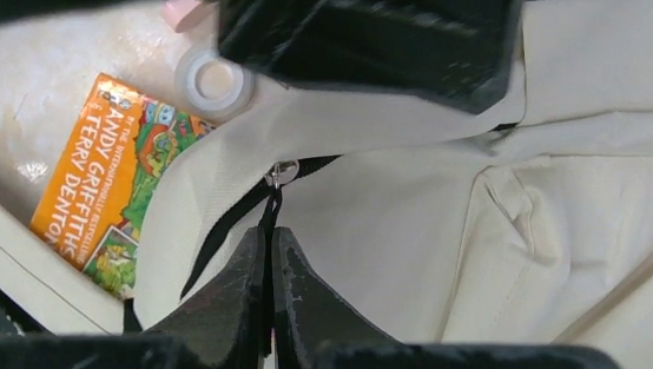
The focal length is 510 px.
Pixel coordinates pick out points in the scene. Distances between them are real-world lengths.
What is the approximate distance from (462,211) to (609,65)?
0.10 meters

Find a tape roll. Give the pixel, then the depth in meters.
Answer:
(213, 80), 0.318 meters

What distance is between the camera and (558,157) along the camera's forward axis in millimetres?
262

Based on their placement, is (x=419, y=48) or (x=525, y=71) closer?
(x=419, y=48)

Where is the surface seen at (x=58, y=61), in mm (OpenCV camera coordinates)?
(-180, -82, 324)

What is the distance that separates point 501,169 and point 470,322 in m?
0.08

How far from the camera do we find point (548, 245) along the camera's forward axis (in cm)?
26.3

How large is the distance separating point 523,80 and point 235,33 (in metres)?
0.17

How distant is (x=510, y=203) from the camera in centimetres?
26.1

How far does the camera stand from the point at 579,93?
24.2 cm

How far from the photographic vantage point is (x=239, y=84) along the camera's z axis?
0.32m

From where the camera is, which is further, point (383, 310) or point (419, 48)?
point (383, 310)

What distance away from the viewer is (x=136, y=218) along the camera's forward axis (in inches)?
11.91

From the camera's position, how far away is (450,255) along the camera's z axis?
10.59 inches

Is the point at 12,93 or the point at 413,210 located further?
the point at 12,93

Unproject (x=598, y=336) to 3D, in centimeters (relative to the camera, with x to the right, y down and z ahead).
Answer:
(14.0, 7.9, 27.9)

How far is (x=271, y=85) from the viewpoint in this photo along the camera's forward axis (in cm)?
32.1

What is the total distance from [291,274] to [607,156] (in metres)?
0.22
